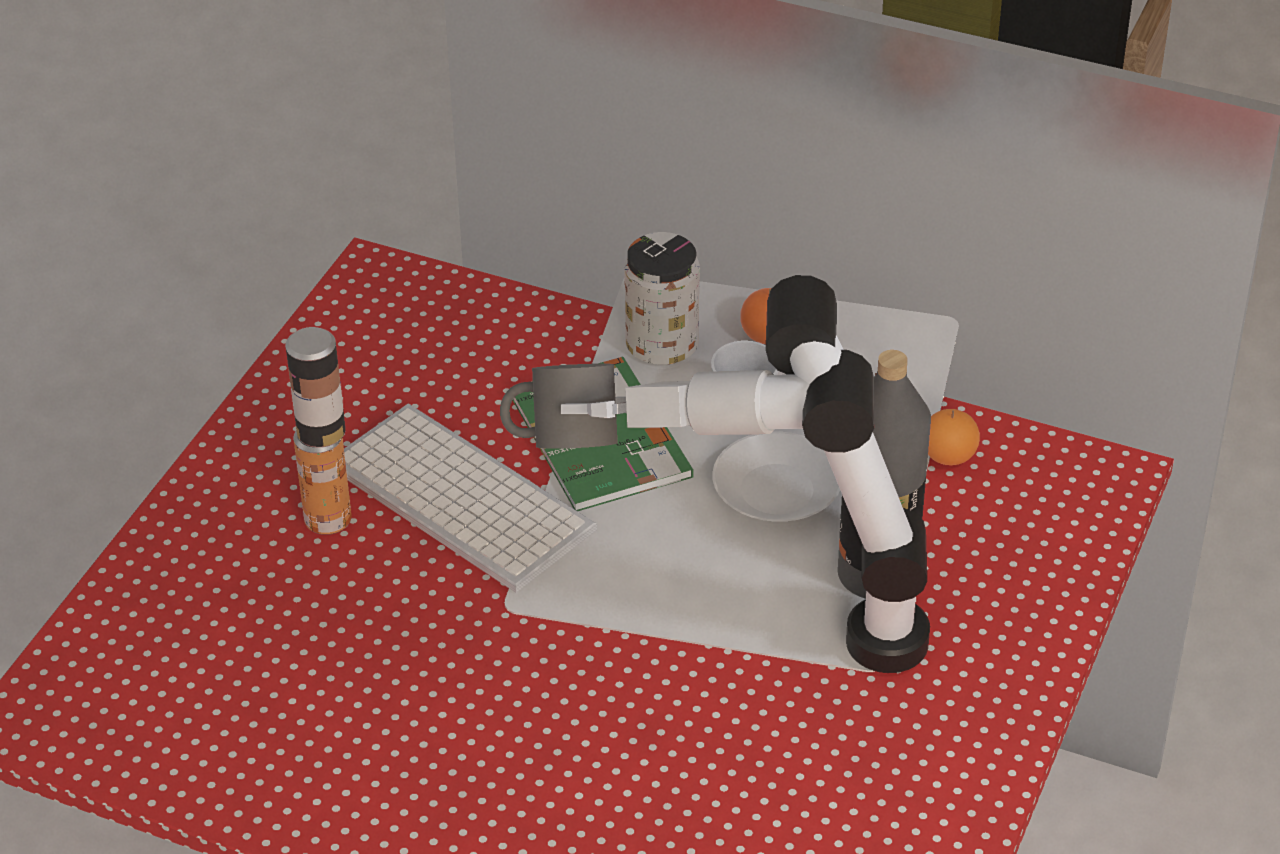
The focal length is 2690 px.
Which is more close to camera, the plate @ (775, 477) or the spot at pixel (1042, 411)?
the plate @ (775, 477)
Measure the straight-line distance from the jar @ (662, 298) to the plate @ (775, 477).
Best guess: 0.8 feet.
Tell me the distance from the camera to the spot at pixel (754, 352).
It's roughly 10.2 feet from the lens.
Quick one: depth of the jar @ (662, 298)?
That's 10.3 feet.
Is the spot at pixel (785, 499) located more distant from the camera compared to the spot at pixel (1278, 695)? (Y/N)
N.
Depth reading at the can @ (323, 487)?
Depth: 9.7 feet.
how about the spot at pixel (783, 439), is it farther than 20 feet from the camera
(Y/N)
N.
